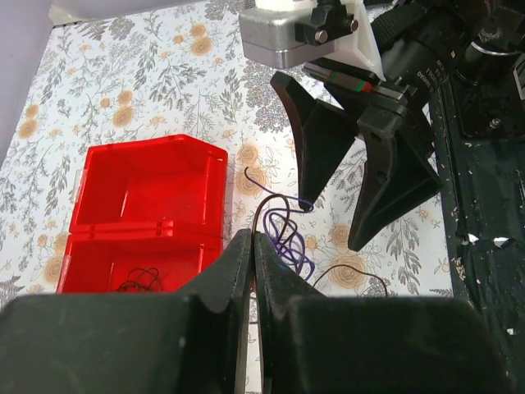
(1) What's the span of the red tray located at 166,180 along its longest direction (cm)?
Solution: 18.4 centimeters
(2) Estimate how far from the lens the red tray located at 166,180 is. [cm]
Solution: 47.1 centimeters
